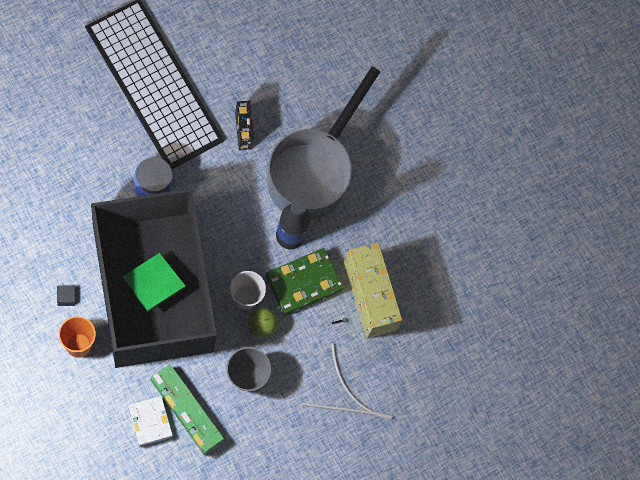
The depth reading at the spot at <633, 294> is 4.07 m.
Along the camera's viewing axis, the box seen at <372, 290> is 3.91 m out.
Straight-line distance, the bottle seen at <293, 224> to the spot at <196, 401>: 0.40 m.
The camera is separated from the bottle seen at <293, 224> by 3.87 m.
